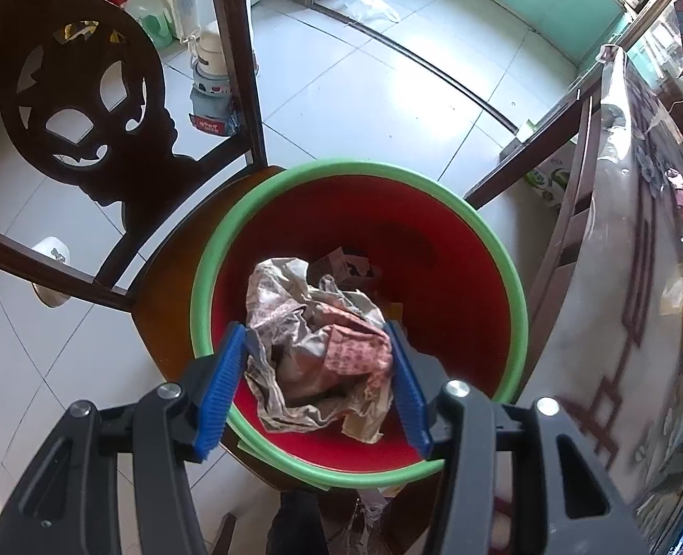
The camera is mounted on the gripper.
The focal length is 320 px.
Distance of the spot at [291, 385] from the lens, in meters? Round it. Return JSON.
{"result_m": 0.11}
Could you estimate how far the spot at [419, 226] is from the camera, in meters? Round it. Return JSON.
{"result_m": 0.29}
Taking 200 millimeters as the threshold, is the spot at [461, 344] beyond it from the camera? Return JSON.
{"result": true}
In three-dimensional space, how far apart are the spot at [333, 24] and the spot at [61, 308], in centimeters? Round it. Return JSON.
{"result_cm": 162}
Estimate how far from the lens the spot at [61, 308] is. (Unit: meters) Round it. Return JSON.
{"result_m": 0.74}
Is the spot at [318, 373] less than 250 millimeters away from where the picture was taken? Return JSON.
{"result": true}
